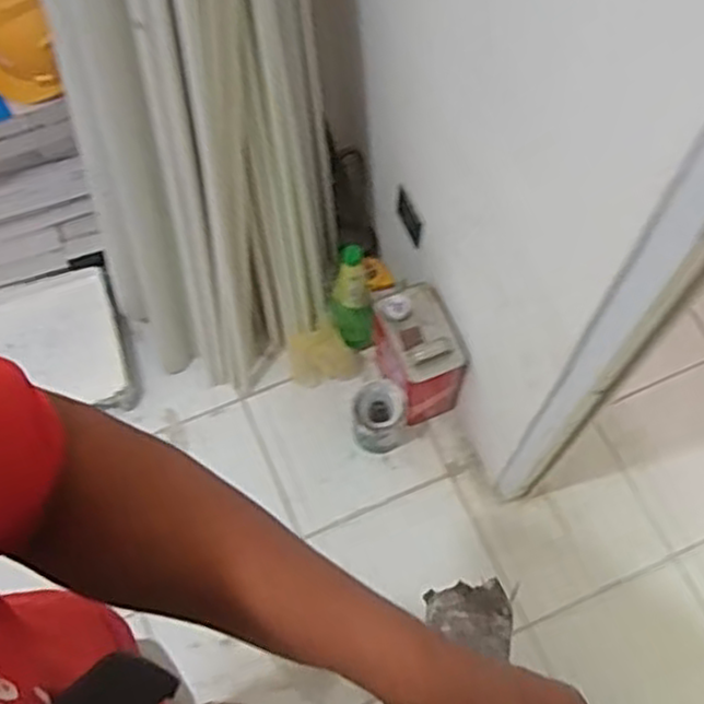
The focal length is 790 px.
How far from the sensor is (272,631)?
38.9 centimetres

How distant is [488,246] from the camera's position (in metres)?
1.489

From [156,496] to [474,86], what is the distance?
123.4 cm

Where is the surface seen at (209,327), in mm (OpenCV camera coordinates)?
(-291, -49, 1625)

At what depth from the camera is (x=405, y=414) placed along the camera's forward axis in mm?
1455

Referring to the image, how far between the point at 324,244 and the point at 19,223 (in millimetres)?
619

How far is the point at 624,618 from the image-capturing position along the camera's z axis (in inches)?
55.48

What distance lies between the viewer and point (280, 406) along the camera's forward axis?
5.287ft

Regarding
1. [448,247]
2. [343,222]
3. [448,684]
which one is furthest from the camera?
[343,222]

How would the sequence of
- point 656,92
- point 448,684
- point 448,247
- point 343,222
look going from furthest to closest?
1. point 343,222
2. point 448,247
3. point 656,92
4. point 448,684

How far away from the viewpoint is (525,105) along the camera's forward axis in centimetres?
141.3

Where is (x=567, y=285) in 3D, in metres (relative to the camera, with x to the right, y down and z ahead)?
(0.398, -0.121, 1.456)

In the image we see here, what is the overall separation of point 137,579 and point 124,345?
4.422ft

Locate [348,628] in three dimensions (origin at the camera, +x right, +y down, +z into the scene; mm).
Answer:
(-2, 136, 384)

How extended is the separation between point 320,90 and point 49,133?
55.3 centimetres

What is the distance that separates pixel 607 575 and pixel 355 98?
98.8 cm

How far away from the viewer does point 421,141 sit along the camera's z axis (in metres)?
1.516

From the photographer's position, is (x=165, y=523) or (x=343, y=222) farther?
(x=343, y=222)

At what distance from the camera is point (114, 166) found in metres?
1.648

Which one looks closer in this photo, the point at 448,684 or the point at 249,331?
the point at 448,684

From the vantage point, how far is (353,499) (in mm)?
1520

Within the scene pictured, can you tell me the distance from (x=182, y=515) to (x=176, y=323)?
1300 mm

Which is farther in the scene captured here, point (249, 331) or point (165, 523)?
point (249, 331)
